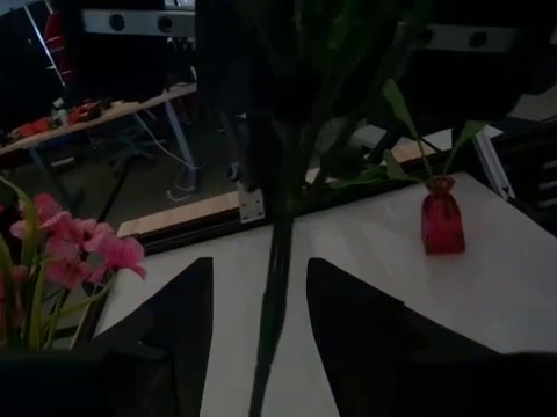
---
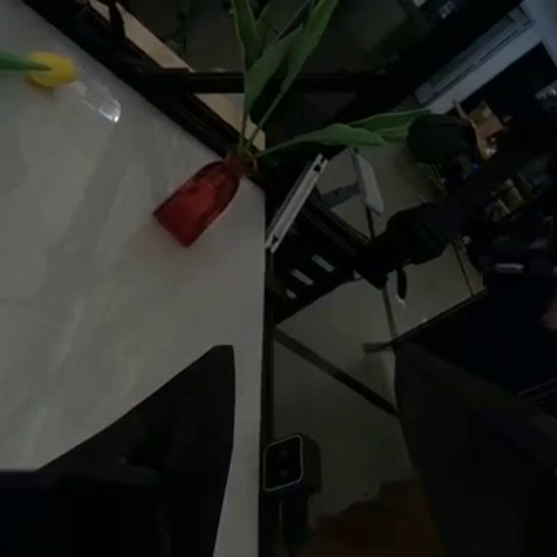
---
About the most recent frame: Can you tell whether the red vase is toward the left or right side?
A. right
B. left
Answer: B
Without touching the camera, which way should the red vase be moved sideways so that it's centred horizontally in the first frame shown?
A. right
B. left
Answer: B
